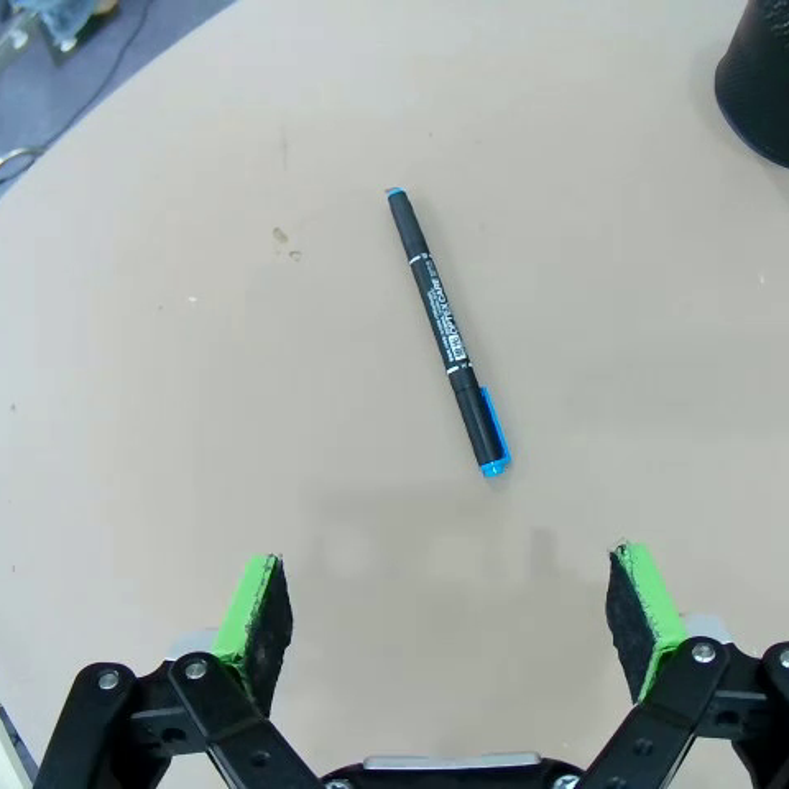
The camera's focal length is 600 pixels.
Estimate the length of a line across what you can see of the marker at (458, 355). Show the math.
Actual size ≈ 13.2 cm
Edge pixels: (401, 189), (499, 474)
Size in pixels = √((499 − 401)² + (474 − 189)²) = 301 px
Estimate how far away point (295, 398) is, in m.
0.26
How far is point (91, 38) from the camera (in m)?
1.43
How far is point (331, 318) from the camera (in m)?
0.26
